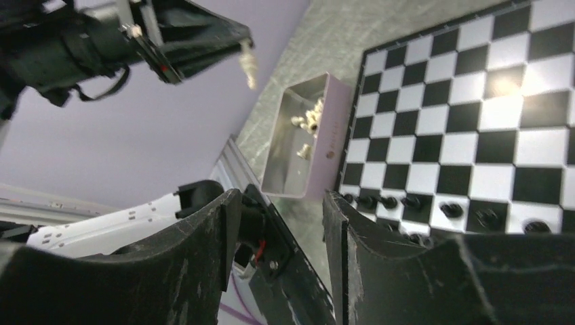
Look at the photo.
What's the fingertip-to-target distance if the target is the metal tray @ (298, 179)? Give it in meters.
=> 0.336
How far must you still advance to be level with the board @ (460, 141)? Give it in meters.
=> 0.118
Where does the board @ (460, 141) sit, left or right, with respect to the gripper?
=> right
